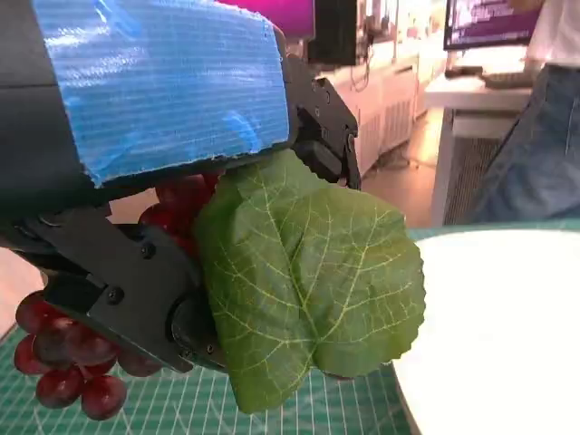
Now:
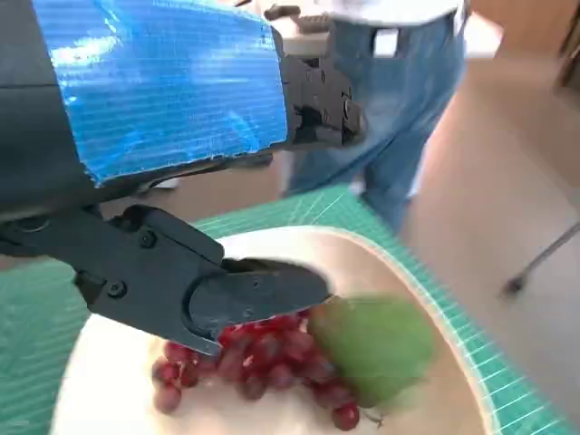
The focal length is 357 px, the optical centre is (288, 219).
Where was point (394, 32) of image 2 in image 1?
out of view
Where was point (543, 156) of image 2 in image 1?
out of view
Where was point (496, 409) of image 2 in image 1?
out of view
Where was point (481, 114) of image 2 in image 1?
out of view
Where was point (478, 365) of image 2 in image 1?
out of view
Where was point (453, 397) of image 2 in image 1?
out of view
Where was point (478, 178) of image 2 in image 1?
out of view
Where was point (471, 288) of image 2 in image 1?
out of view
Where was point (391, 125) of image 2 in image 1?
out of view
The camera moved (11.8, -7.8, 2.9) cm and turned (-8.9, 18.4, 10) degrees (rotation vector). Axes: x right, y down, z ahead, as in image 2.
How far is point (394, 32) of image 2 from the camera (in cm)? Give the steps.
Match in image 1: out of view, so can't triangulate
Depth by eye ≈ 69.6 cm
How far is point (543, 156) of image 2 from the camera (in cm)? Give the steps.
Match in image 1: out of view, so can't triangulate
Depth by eye ≈ 201.5 cm
